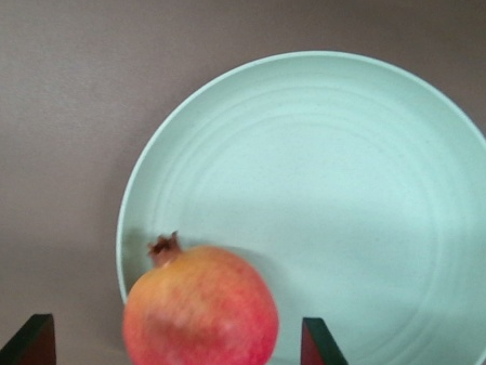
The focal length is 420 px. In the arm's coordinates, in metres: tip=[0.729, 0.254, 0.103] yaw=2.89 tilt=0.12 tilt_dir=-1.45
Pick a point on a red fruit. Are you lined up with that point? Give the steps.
Red fruit: at (200, 321)
Where the gripper would land: (188, 303)
Offset right in the picture ≈ 0.005 m
Offset up in the picture ≈ -0.008 m
Picture right, in the arm's axes = (cos(yaw), sin(yaw)) = (cos(2.89), sin(2.89)) = (-0.969, 0.249)
Picture up, in the arm's axes = (-sin(yaw), cos(yaw)) = (-0.249, -0.969)
Move = offset right × picture right + offset up × picture up = 0.005 × (-0.969, 0.249) + (-0.008) × (-0.249, -0.969) = (-0.003, 0.009) m
Target = tip + move = (0.729, 0.254) + (-0.003, 0.009) = (0.726, 0.263) m
Length of the move = √((-0.003)² + 0.009²) = 0.009 m
Lined up (within 0.02 m)? 0.009 < 0.02, so yes
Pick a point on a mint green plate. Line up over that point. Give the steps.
Mint green plate: at (326, 166)
Where the gripper would land: (188, 303)
Offset right in the picture ≈ 0.080 m
Offset up in the picture ≈ 0.064 m
Picture right, in the arm's axes = (cos(yaw), sin(yaw)) = (cos(2.89), sin(2.89)) = (-0.969, 0.249)
Picture up, in the arm's axes = (-sin(yaw), cos(yaw)) = (-0.249, -0.969)
Move = offset right × picture right + offset up × picture up = 0.080 × (-0.969, 0.249) + 0.064 × (-0.249, -0.969) = (-0.093, -0.042) m
Target = tip + move = (0.729, 0.254) + (-0.093, -0.042) = (0.636, 0.212) m
Length of the move = √((-0.093)² + (-0.042)²) = 0.102 m
Lined up already (within 0.02 m)? 0.102 ≥ 0.02, so no
